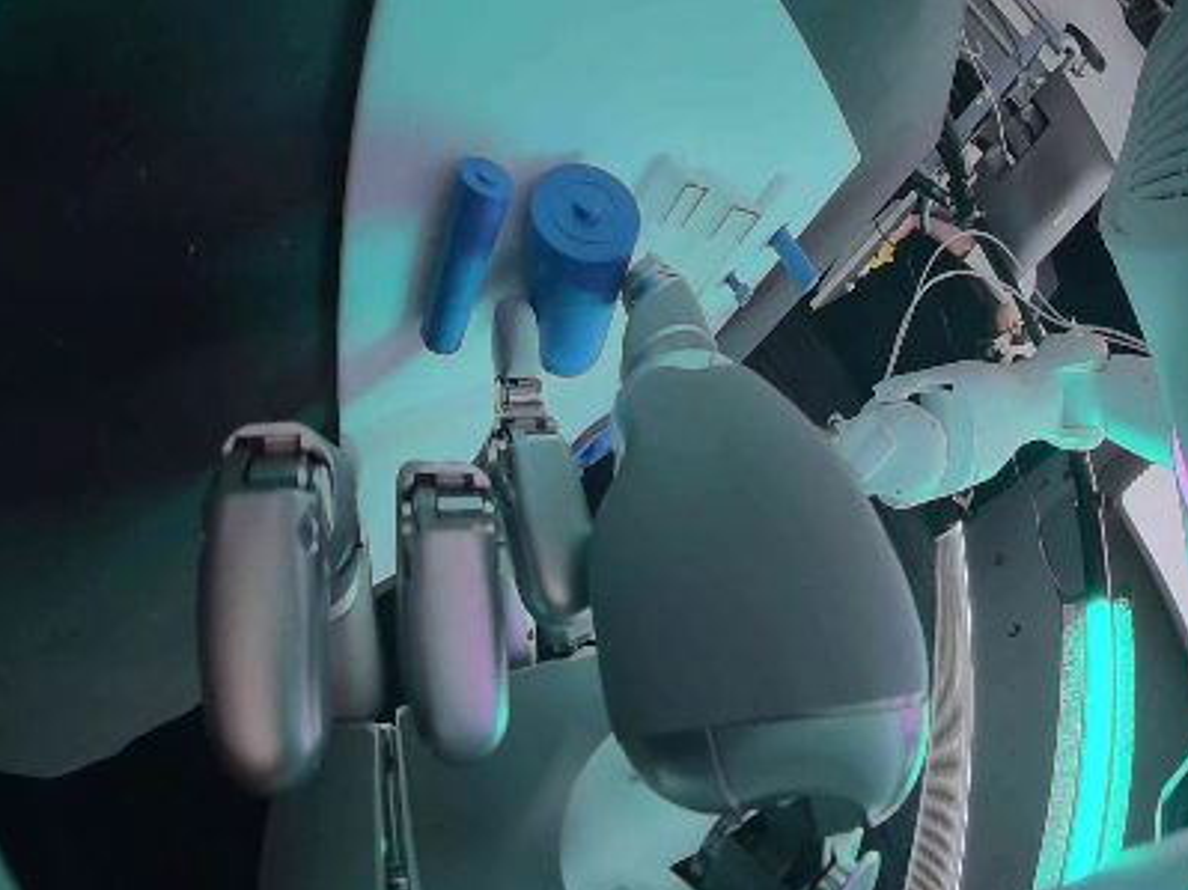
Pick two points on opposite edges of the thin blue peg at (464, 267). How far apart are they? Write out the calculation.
Physical span ≈ 4.8 cm
Opposite edges: (444, 351), (489, 163)
Span in pixels = √((489 - 444)² + (351 - 163)²) = 193 px
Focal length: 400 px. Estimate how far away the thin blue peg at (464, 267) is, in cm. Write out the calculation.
Distance from the camera = focal length · physical span / span in pixels = 400 · 4.8 / 193 = 9.9 cm
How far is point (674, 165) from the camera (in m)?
0.14
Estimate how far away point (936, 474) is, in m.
0.31
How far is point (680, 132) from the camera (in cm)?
13.3
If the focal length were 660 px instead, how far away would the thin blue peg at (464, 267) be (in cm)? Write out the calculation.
Distance from the camera = focal length · physical span / span in pixels = 660 · 4.8 / 193 = 16.4 cm
